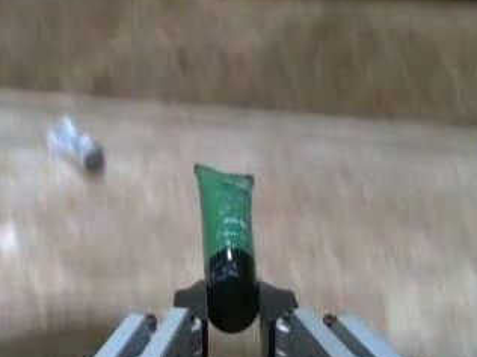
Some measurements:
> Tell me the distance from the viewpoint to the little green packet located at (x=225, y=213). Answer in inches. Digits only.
9.3
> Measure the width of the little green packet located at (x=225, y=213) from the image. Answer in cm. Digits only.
2.2
